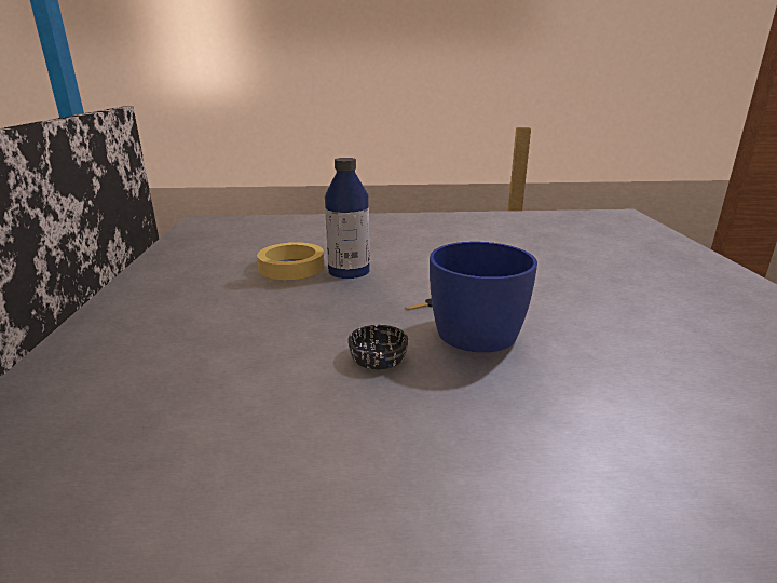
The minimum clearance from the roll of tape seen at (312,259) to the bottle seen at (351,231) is 1 centimeter.
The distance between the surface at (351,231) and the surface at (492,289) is 27 centimeters.
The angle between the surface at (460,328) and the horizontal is 79°.
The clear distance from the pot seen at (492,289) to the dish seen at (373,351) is 4 centimeters.
